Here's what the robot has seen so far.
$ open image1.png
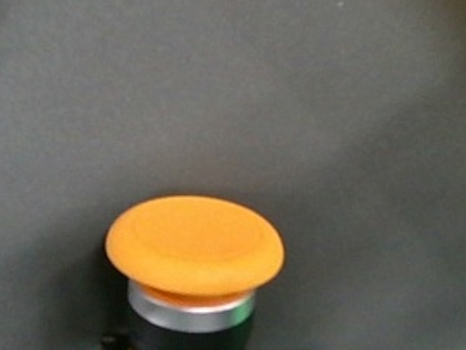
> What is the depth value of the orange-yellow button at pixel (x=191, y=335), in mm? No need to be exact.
approx. 144 millimetres
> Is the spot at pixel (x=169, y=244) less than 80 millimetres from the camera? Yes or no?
no
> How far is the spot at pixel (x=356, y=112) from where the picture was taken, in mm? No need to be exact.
approx. 164 millimetres
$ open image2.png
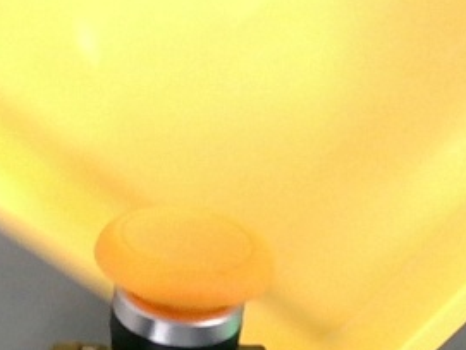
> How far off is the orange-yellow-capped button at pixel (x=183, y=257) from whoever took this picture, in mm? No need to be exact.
approx. 142 millimetres
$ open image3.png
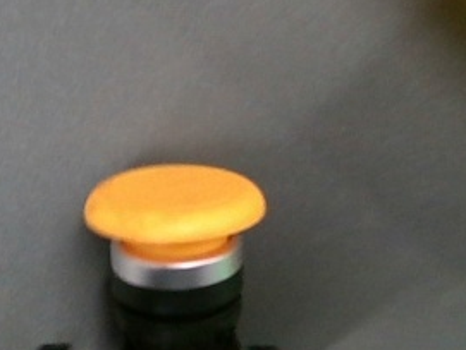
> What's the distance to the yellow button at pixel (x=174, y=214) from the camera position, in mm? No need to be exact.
approx. 137 millimetres
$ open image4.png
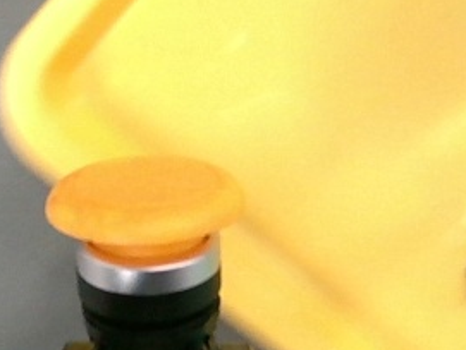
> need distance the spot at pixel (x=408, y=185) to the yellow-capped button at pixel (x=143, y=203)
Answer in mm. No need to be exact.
approx. 206 millimetres
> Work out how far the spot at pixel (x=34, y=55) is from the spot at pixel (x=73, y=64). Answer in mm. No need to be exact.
approx. 24 millimetres
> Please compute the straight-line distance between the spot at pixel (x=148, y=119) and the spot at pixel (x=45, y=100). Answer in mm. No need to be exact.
approx. 48 millimetres
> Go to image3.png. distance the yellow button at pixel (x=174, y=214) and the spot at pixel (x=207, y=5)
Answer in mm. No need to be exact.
approx. 51 millimetres
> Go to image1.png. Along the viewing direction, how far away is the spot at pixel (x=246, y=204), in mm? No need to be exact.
approx. 168 millimetres
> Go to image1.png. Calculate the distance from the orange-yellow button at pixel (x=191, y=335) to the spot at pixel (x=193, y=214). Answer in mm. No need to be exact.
approx. 27 millimetres
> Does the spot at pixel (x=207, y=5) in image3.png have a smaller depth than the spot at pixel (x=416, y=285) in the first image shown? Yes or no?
yes
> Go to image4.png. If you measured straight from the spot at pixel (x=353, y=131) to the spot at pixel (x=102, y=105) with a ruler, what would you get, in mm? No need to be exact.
approx. 110 millimetres
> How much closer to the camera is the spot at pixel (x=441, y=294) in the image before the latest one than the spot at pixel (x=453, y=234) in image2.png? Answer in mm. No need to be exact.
141 millimetres
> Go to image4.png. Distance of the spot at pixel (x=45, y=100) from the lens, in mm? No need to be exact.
approx. 252 millimetres
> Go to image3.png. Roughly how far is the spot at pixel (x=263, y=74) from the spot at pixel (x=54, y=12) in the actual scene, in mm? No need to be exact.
approx. 51 millimetres
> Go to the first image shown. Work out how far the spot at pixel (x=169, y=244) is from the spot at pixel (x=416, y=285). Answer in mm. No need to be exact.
approx. 75 millimetres
